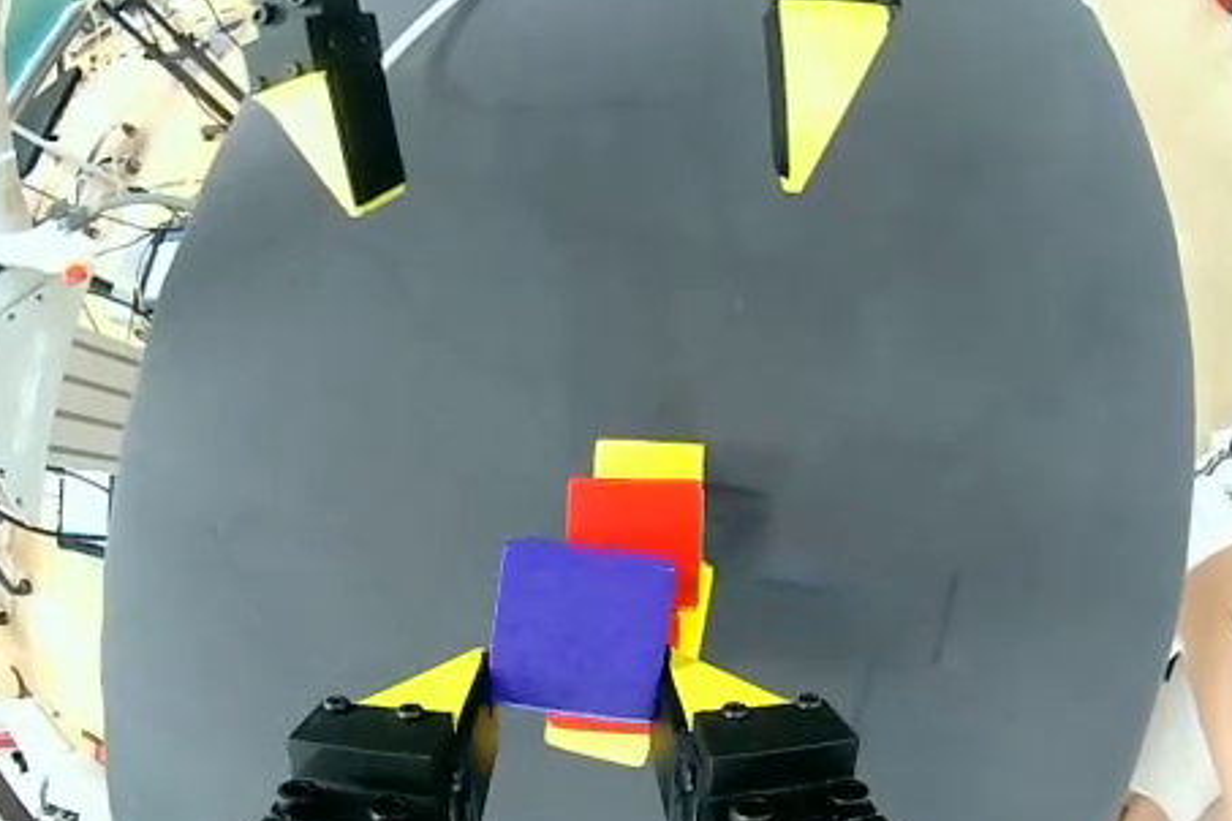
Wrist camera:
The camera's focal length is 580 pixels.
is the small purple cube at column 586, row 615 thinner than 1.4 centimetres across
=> No
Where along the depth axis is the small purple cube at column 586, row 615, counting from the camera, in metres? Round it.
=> About 0.09 metres
